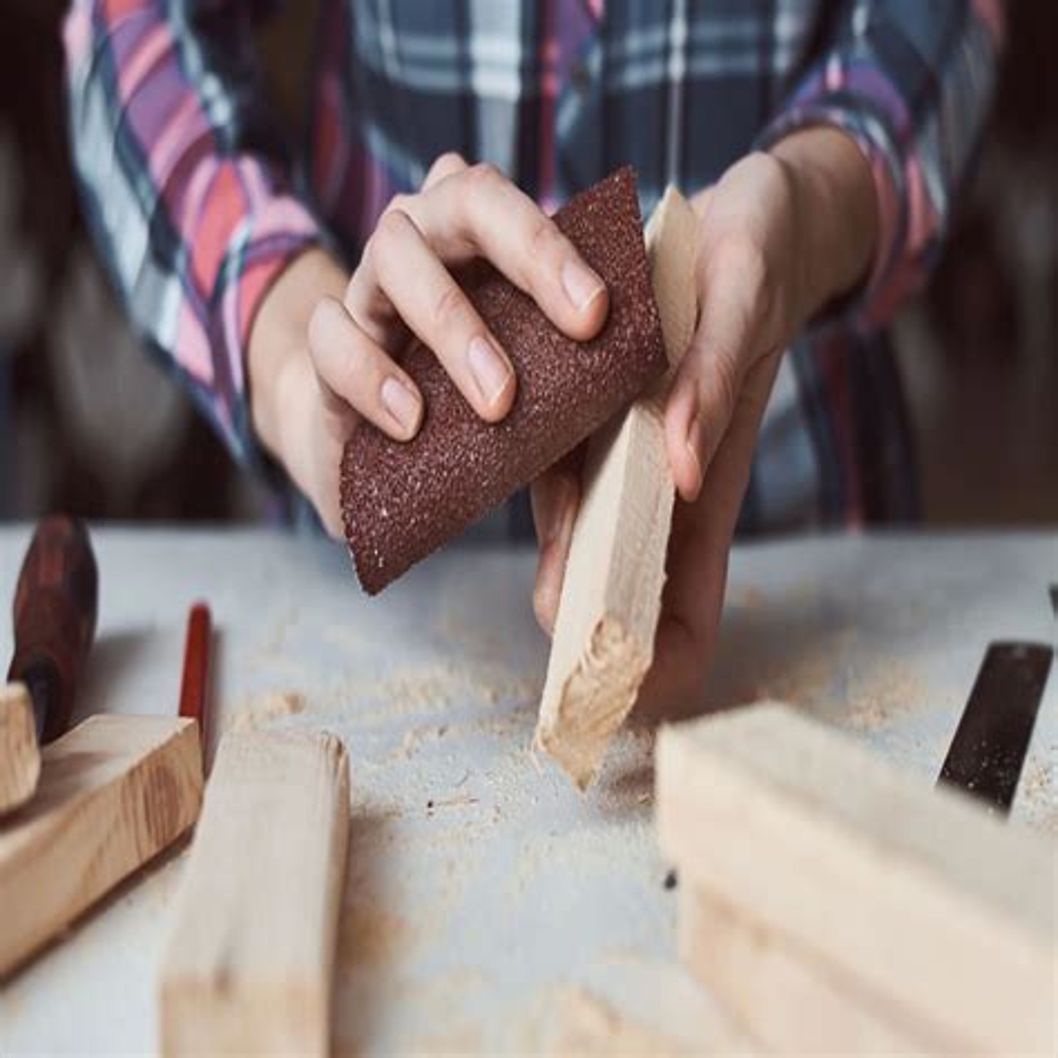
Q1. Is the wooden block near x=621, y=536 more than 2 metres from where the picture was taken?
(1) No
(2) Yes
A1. 1

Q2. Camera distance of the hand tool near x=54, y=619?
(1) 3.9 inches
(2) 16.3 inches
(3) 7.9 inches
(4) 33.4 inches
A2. 4

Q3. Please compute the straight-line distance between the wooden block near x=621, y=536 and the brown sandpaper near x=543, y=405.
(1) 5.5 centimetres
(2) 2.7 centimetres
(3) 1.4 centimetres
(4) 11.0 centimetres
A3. 1

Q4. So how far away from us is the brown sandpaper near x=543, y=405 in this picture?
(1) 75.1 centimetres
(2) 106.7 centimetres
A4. 1

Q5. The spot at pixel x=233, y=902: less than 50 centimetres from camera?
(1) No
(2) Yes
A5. 1

